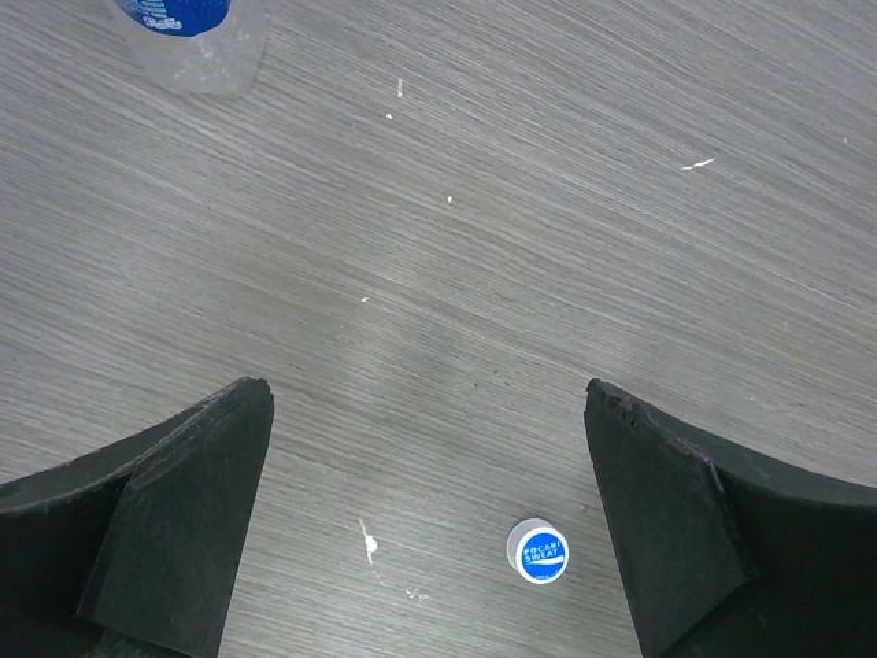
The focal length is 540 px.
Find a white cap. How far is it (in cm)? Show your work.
Pixel: (537, 549)
Edges: (514, 528), (561, 574)
Apparent span = √((561 − 514)² + (574 − 528)²) = 66 px
True span ≈ 3.3 cm
Distance from the camera = focal length × true span ÷ apparent span = 540 × 3.3 ÷ 66 = 27.0 cm
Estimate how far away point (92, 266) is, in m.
0.260
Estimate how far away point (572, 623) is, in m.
0.293
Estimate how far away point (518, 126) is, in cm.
30.7
